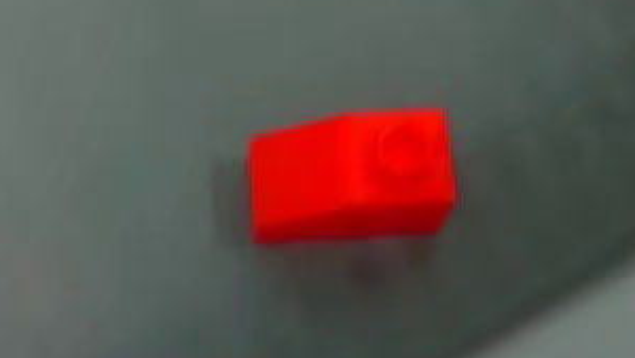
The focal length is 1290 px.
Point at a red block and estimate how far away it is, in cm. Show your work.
Pixel: (350, 176)
Edge pixels: (251, 184), (451, 170)
Size in pixels = √((451 − 251)² + (184 − 170)²) = 200 px
Real size ≈ 3.3 cm
Distance = focal length × real size / size in pixels = 1290 × 3.3 / 200 = 21.3 cm
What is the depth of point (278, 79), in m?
0.230
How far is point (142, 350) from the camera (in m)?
0.211
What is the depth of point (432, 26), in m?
0.234
